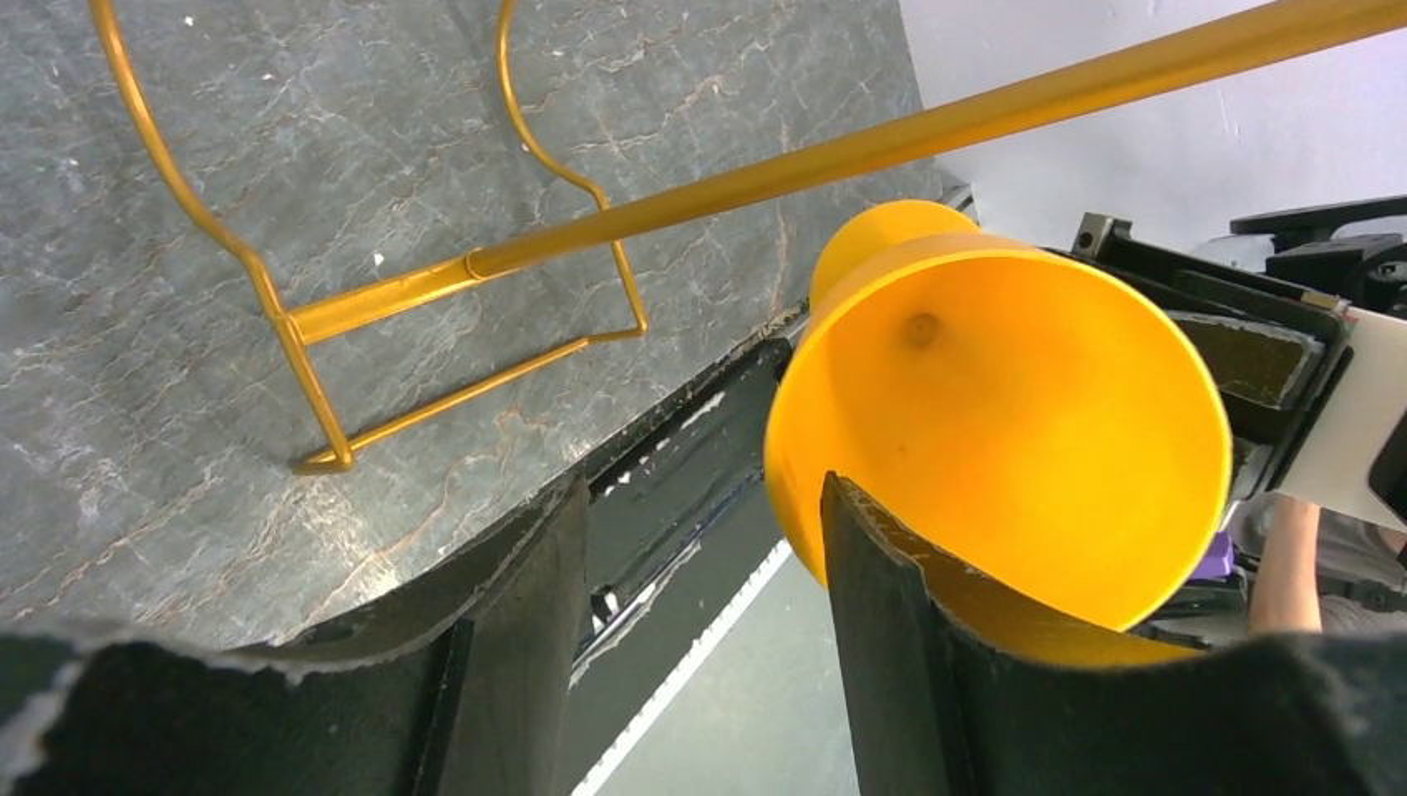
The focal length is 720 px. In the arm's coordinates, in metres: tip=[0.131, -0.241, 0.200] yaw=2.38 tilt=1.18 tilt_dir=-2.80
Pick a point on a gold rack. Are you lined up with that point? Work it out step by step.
Gold rack: pixel (1004, 115)
Going straight down, the gripper lands at: (341, 480)
Offset right in the image ≈ 0.037 m
Offset up in the image ≈ 0.077 m
Image right, in the arm's axes = (cos(yaw), sin(yaw)) = (cos(2.38), sin(2.38)) = (-0.724, 0.690)
Image up, in the arm's axes = (-sin(yaw), cos(yaw)) = (-0.690, -0.724)
Move = offset right × image right + offset up × image up = 0.037 × (-0.724, 0.690) + 0.077 × (-0.690, -0.724) = (-0.080, -0.030) m
Goal = tip + move = (0.131, -0.241) + (-0.080, -0.030) = (0.051, -0.271) m
Length of the move = √((-0.080)² + (-0.030)²) = 0.085 m
Lined up (within 0.02 m)? 0.085 ≥ 0.02, so no
